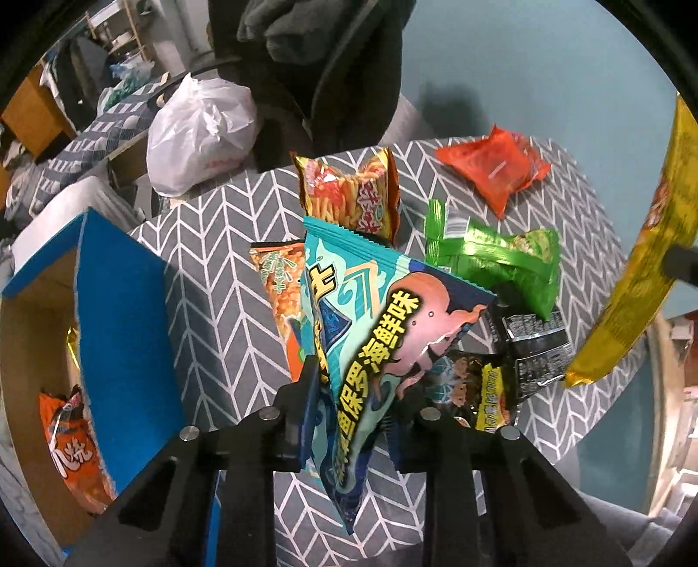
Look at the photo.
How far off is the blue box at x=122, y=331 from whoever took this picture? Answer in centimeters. Maybe 13.5 centimeters.
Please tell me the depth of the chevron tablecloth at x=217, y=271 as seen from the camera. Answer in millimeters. Somewhere near 221 millimeters.
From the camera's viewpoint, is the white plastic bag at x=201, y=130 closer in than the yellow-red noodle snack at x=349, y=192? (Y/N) N
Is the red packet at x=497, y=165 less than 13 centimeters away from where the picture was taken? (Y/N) N
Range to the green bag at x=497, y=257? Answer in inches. The green bag at x=497, y=257 sits about 7.0 inches away.
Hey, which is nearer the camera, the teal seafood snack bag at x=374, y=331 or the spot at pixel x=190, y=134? I'd say the teal seafood snack bag at x=374, y=331.
